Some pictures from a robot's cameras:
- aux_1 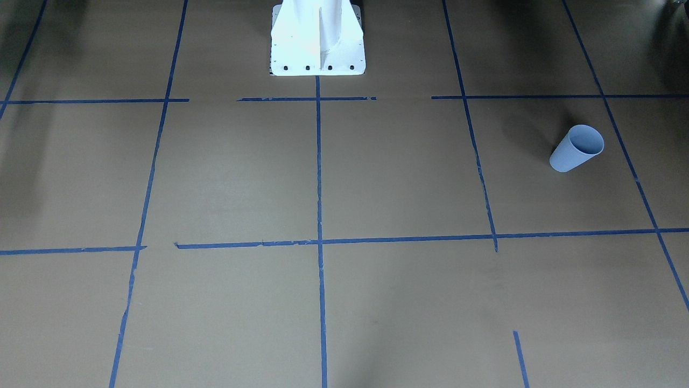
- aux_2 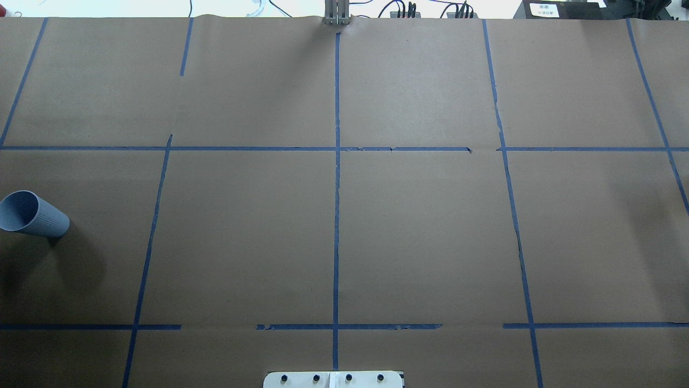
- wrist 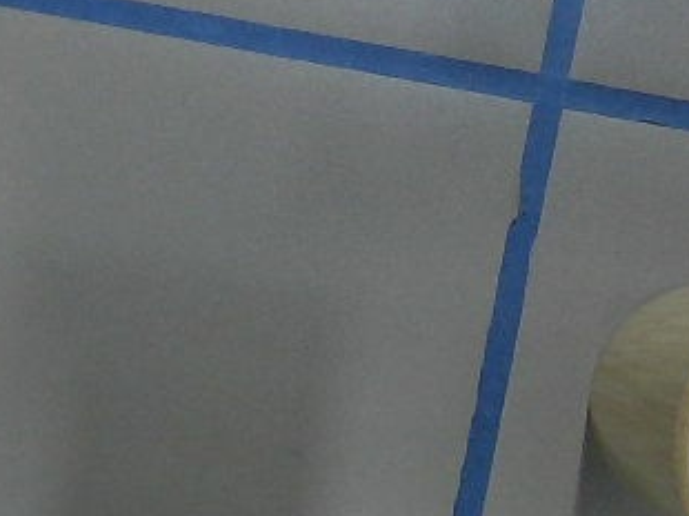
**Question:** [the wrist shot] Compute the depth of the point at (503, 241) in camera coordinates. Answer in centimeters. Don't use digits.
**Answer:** Thirty-five centimetres

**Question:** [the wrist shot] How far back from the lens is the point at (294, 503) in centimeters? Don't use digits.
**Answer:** Thirty-five centimetres

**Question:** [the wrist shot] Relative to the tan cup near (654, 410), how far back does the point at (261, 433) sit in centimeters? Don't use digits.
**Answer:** Eleven centimetres

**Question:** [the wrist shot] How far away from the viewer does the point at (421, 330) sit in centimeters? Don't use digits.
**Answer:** Thirty-five centimetres

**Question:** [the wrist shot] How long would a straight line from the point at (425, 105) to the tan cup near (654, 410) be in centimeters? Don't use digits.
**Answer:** Fifteen centimetres

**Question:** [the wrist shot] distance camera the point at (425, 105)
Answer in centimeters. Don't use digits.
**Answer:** Thirty-six centimetres

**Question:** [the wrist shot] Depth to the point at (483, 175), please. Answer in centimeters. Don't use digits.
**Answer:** Thirty-five centimetres

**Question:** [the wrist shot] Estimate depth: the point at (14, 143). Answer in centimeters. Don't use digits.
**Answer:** Thirty-seven centimetres

